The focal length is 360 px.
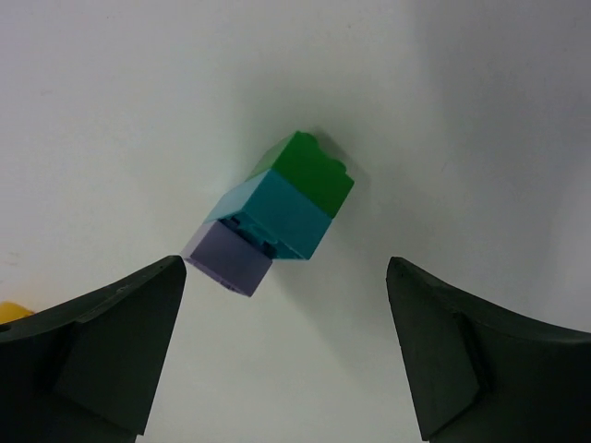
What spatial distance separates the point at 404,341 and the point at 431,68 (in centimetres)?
9.8

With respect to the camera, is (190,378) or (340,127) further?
(190,378)

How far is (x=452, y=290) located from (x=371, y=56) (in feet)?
0.281

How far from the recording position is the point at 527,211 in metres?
0.158

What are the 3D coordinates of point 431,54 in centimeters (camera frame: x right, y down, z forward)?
(4.7, -6.0, 12.5)

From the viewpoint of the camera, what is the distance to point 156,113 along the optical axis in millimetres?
163

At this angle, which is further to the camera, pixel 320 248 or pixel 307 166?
pixel 320 248

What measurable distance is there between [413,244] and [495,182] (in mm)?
49

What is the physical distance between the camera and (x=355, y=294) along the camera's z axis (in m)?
0.218

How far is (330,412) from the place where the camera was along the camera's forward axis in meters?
0.337

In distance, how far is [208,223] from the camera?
0.153 meters

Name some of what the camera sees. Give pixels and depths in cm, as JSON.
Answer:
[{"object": "pale purple brick", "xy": [228, 261], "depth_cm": 14.3}, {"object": "green brick", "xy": [309, 172], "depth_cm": 13.2}, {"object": "teal brick", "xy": [272, 217], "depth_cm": 12.6}]

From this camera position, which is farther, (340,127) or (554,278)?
(554,278)

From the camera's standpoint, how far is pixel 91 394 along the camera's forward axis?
8.5 centimetres

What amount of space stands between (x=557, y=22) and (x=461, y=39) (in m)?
0.028

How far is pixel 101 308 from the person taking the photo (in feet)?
0.301

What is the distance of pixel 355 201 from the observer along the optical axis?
17.3cm

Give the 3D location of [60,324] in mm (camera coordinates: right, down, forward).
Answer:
(-53, 22, 80)
